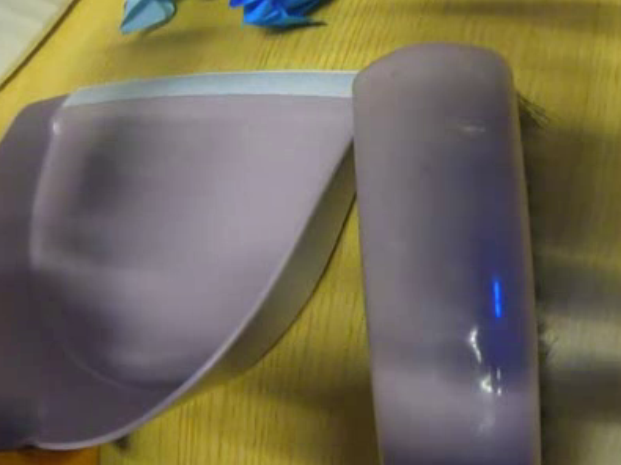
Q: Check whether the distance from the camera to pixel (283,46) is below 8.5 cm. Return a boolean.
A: False
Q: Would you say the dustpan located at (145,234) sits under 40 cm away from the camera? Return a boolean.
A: True
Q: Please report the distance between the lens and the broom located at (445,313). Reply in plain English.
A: The distance between the lens and the broom located at (445,313) is 9.1 cm.
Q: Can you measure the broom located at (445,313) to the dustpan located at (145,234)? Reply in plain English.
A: Taking depth into account, the broom located at (445,313) and the dustpan located at (145,234) are 16.0 cm apart.
